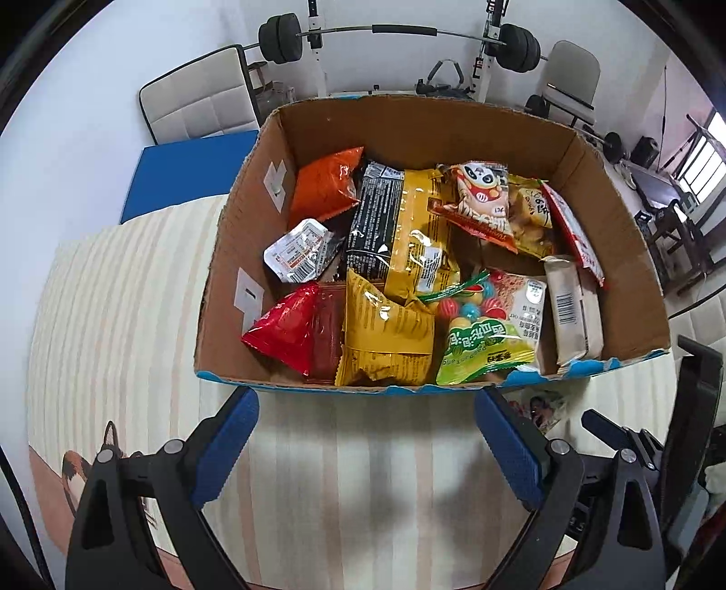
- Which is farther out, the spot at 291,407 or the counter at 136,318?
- It would be the counter at 136,318.
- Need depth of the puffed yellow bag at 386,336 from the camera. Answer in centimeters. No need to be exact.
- About 18 cm.
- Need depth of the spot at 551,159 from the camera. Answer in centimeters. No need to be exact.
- Approximately 22 cm.
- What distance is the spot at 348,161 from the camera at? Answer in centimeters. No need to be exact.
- Maybe 24 cm.
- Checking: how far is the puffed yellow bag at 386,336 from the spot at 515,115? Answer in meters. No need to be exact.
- About 0.24 m, straight-line.
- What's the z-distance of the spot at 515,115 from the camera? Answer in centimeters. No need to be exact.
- Roughly 19 cm from the viewpoint.
